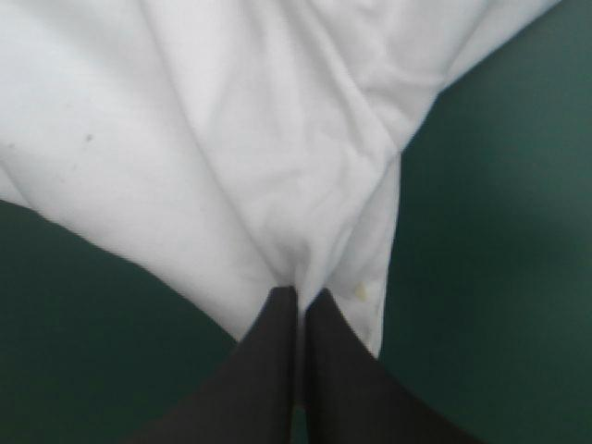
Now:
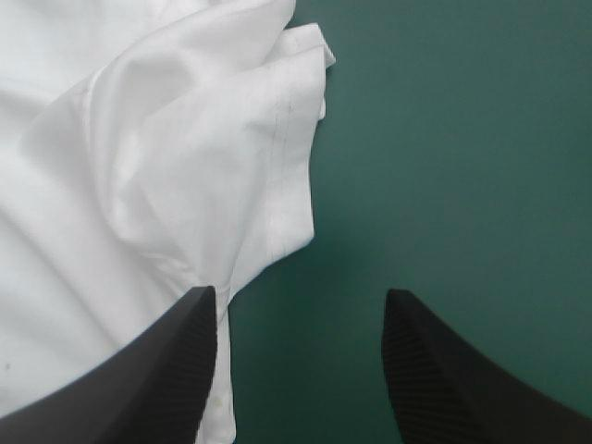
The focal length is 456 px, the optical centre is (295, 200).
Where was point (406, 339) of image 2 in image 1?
on the gripper
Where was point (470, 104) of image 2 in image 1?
out of view
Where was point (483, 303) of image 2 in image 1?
out of view
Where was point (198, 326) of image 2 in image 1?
on the gripper
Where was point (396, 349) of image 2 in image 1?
on the gripper
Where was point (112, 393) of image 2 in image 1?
on the gripper
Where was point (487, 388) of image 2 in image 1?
on the gripper
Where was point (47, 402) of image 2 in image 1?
on the gripper
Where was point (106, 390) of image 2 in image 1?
on the gripper
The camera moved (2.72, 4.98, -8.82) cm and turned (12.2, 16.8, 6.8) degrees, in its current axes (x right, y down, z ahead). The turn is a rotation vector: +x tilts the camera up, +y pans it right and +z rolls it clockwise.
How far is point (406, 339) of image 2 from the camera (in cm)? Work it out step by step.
Match in image 1: it moves with the camera, so can't triangulate
Estimated depth ≈ 10.1 cm
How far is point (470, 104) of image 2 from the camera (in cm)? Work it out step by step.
Match in image 1: out of view, so can't triangulate
Estimated depth ≈ 23.7 cm
